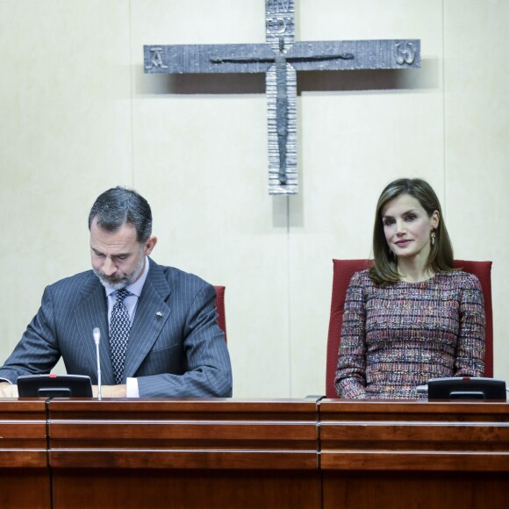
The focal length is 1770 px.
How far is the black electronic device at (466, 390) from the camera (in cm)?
409.4
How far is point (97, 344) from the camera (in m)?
4.47
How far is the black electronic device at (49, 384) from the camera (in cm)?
435.5
